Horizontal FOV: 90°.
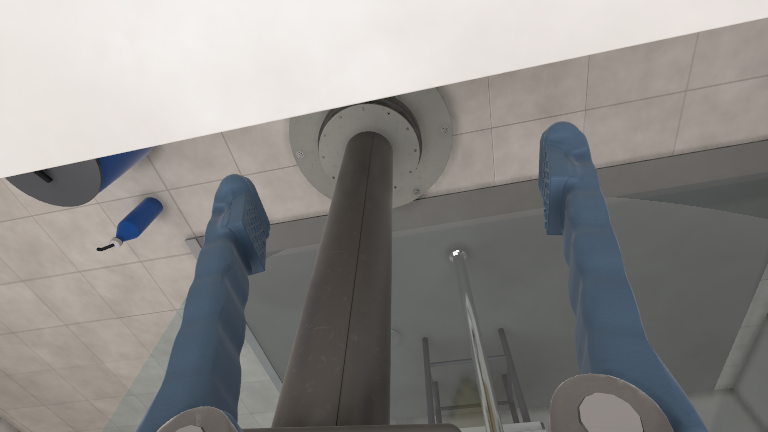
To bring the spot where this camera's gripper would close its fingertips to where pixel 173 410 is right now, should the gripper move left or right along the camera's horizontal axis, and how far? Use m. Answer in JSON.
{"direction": "left", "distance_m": 0.050}

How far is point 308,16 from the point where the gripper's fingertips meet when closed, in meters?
0.225

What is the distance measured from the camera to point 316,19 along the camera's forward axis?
32.8cm

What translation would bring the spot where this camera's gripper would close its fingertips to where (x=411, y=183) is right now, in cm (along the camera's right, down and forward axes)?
(9.2, -9.8, 118.2)

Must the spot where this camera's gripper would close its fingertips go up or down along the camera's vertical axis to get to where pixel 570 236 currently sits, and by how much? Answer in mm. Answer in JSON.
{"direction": "down", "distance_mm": 23}

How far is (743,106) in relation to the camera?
122.7 centimetres

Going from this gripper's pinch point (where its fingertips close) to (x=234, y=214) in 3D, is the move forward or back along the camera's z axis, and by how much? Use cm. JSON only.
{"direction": "back", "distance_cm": 2.7}

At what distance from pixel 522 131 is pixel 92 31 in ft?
3.939

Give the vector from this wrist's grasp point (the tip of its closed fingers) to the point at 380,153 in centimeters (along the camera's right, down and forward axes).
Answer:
(-1.4, -15.4, 87.5)

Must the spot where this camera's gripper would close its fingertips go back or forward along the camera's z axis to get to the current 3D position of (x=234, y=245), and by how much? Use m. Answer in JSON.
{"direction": "back", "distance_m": 0.032}

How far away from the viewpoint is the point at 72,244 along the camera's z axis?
160.9cm

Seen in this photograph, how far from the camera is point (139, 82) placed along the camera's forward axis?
361 millimetres

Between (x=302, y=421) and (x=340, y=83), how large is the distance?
0.364 m

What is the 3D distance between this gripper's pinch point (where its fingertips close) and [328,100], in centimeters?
21.9

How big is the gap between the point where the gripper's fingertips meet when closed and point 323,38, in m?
0.219

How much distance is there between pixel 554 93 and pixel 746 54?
1.801 ft

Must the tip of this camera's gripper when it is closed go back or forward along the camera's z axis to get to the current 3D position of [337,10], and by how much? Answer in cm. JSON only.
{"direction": "forward", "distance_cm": 14.8}

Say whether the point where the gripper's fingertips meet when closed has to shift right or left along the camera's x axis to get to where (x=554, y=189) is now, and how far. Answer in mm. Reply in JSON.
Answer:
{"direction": "right", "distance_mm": 54}

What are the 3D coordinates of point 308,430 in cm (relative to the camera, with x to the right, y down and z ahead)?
(-7.7, 21.9, 39.3)

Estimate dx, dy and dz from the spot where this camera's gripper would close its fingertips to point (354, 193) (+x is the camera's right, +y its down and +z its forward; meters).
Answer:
(-0.070, -0.033, 0.672)
